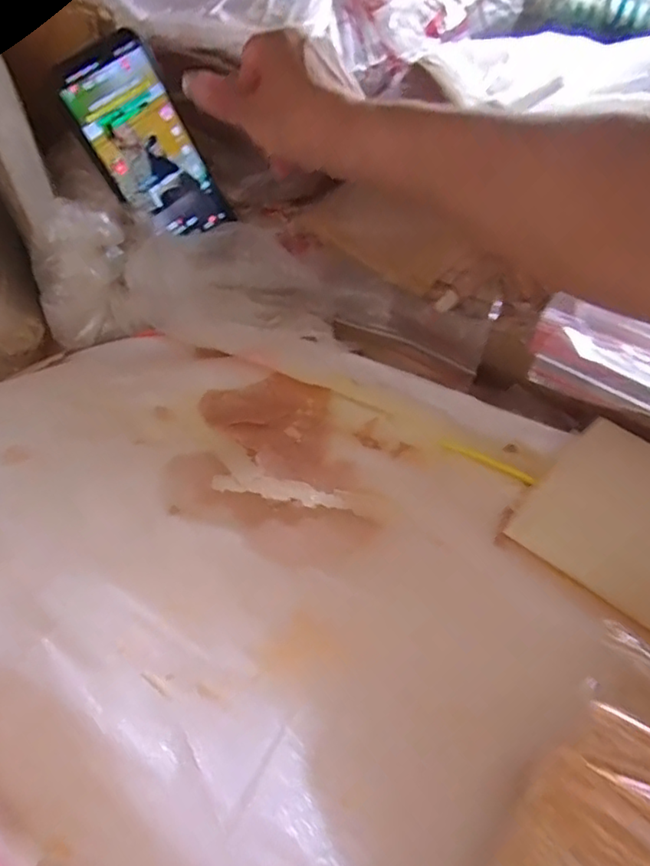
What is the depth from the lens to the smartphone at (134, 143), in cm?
43.2
